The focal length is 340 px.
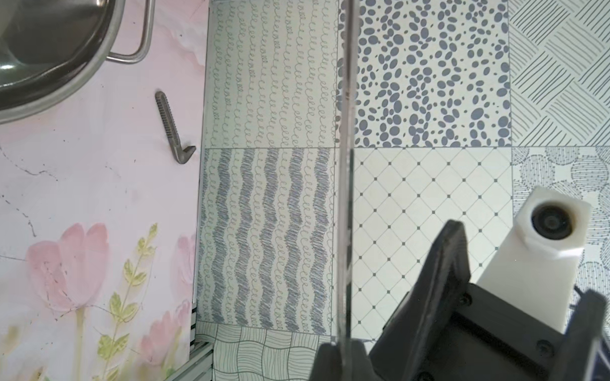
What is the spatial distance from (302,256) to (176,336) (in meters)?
0.26

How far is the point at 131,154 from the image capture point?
0.53 m

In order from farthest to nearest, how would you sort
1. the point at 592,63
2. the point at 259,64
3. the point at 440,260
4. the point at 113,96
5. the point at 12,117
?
1. the point at 259,64
2. the point at 592,63
3. the point at 113,96
4. the point at 12,117
5. the point at 440,260

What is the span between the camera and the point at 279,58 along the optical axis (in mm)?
737

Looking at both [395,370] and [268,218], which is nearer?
[395,370]

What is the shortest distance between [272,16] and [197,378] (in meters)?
0.72

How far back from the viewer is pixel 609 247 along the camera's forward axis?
54.0 cm

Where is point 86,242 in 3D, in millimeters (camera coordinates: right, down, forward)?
(-275, 61, 467)

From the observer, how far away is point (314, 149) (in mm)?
708

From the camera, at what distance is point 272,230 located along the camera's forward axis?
2.403ft

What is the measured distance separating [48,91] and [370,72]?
0.56 m

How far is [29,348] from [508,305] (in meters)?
0.48

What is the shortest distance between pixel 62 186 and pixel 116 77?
159mm

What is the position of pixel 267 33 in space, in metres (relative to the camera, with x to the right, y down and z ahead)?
(-0.081, -0.330, 0.749)

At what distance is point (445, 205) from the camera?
62.5 cm

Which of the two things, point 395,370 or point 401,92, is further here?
point 401,92

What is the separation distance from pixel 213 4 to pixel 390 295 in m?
0.72

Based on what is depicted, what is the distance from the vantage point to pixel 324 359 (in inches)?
3.45

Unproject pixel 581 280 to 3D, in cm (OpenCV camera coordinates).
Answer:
(48.3, 14.7, 55.2)

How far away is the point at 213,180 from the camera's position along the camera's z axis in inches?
30.58

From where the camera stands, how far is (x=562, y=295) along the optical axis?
0.17m

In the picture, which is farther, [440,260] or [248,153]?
[248,153]

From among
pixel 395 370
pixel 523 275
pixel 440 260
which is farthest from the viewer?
pixel 523 275
